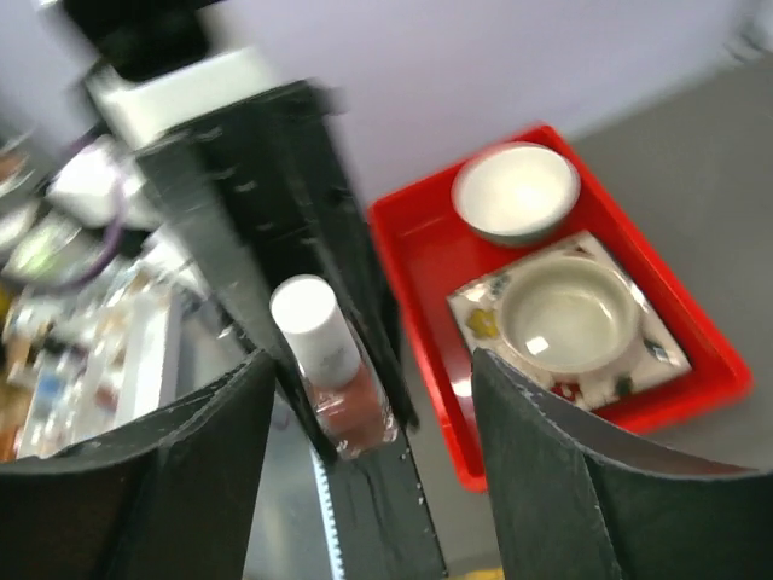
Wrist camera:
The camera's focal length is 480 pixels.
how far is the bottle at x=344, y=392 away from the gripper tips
1.7 cm.

